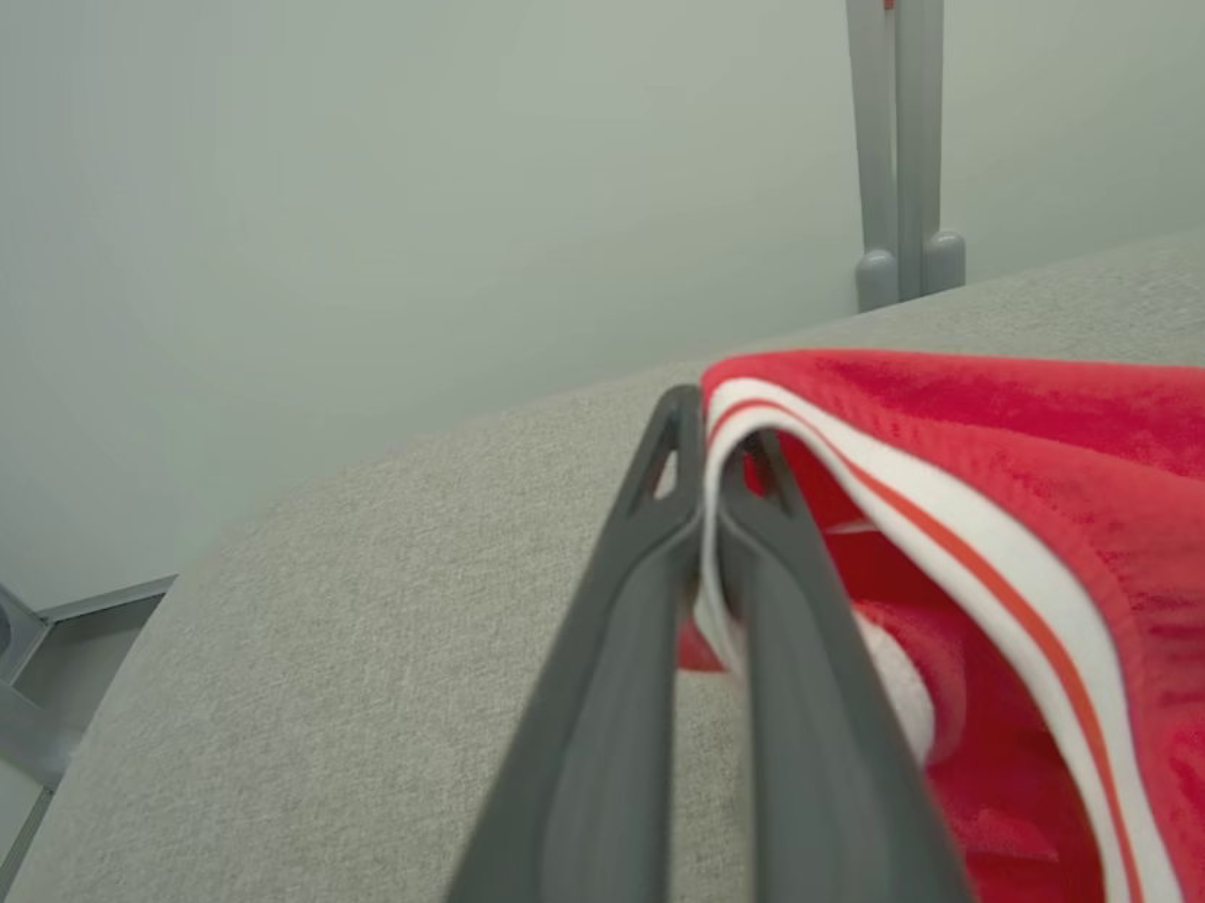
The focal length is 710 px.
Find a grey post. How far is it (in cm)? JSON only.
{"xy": [899, 89], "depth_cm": 59.3}
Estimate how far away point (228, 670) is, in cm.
27.9
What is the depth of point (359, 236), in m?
0.582
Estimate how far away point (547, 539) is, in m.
0.288
